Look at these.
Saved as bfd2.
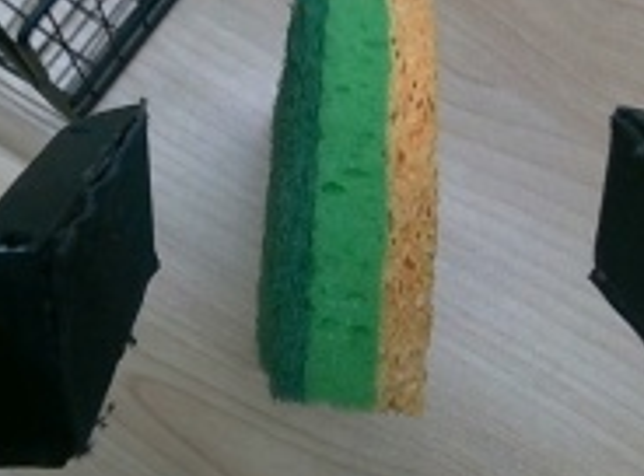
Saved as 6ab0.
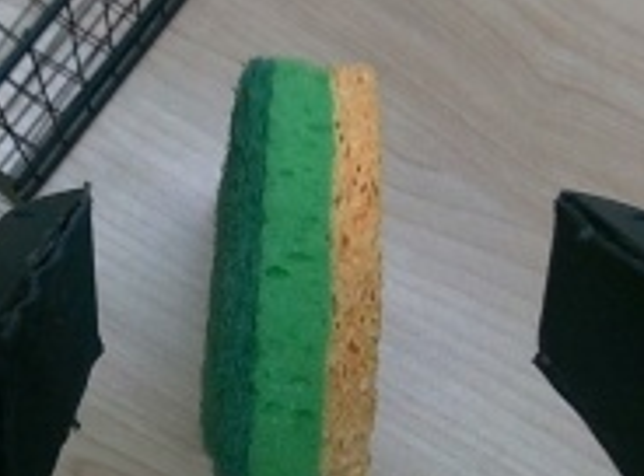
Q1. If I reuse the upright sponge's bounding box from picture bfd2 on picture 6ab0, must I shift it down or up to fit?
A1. down

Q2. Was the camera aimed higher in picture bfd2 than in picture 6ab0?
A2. no

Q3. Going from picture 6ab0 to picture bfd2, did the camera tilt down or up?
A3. down

